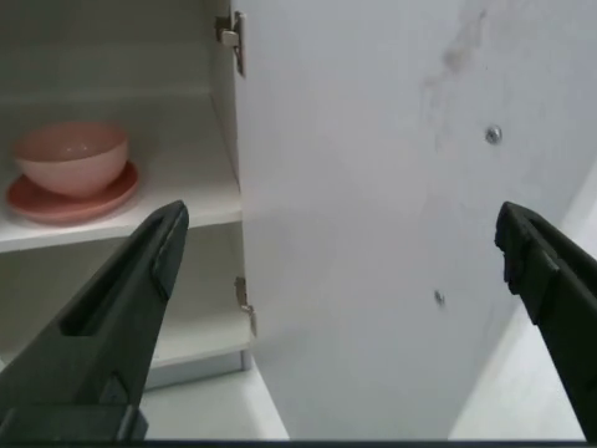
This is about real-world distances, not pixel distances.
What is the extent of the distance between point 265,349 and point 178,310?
8.78 inches

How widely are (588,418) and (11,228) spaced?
1.970 feet

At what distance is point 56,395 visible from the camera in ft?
0.21

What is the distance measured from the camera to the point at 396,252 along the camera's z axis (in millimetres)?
236

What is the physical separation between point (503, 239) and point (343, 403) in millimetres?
302

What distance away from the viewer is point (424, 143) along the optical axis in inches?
7.56

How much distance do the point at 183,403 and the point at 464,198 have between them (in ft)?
2.35

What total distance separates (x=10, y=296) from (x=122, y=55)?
0.50 metres

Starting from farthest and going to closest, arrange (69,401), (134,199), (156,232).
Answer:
(134,199) → (156,232) → (69,401)

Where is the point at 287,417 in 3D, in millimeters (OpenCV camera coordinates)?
(-14, 275, 575)

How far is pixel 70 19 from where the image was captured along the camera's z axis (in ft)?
2.42

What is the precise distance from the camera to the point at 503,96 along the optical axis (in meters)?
0.15

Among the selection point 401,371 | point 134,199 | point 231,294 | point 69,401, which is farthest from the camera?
point 231,294

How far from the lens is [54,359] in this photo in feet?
0.23

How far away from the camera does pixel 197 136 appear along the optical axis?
2.303ft

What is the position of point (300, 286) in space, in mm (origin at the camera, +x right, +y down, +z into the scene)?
(2, 63, 404)

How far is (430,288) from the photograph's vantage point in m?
0.21

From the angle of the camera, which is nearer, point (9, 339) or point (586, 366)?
point (586, 366)

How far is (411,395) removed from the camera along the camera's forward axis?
257 mm

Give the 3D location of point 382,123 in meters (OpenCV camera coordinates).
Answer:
(0.046, -0.054, 0.219)

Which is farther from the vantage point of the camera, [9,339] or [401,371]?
[9,339]

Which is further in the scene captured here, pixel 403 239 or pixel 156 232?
pixel 403 239

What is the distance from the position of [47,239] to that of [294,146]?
355mm
